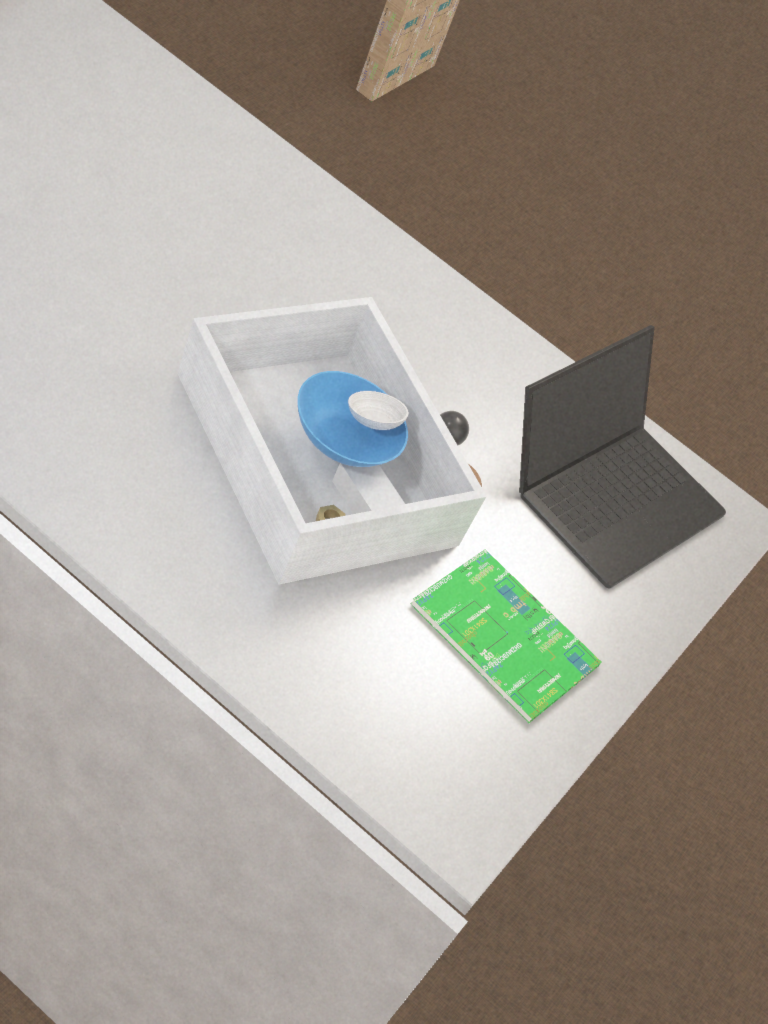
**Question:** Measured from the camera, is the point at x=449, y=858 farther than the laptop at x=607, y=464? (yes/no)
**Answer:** No.

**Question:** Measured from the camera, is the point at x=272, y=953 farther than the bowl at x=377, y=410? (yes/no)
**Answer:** No.

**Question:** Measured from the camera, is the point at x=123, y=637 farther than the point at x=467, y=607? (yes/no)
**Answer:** No.

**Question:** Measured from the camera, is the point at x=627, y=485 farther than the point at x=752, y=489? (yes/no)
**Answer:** No.

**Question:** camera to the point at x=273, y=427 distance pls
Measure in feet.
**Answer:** 7.9

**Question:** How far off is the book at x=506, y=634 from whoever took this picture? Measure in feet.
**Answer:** 7.4

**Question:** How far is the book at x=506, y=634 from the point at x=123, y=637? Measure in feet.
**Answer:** 2.1

